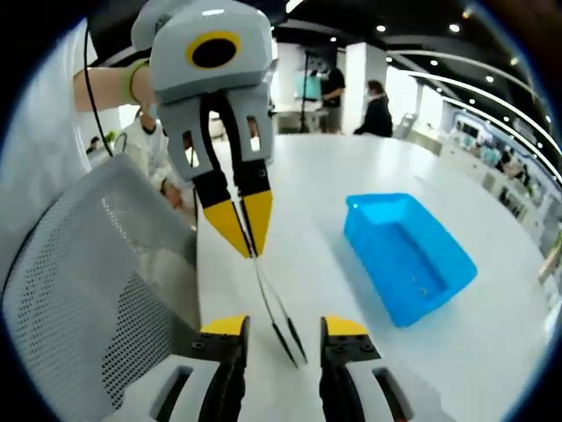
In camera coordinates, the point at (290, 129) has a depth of 241.5cm.
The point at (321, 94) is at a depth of 167.7cm.
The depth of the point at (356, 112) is 299.7cm.
